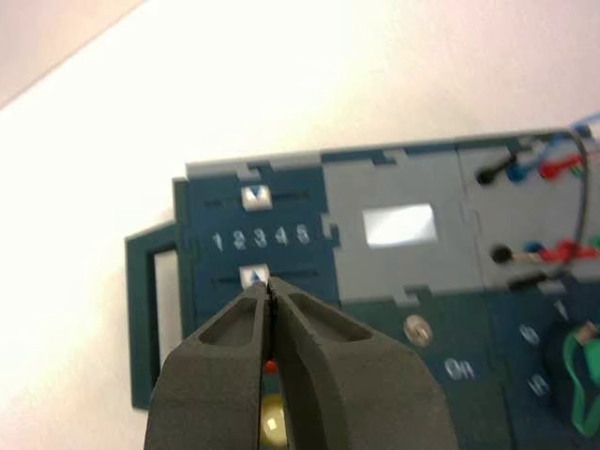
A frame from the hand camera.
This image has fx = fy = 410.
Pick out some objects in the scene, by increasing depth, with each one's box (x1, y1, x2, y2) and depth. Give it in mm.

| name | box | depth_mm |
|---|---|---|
| black cable plug | [507, 272, 549, 291] | 271 |
| black cable plug | [489, 245, 514, 264] | 276 |
| black cable plug | [476, 154, 517, 186] | 282 |
| red cable plug | [537, 155, 580, 180] | 283 |

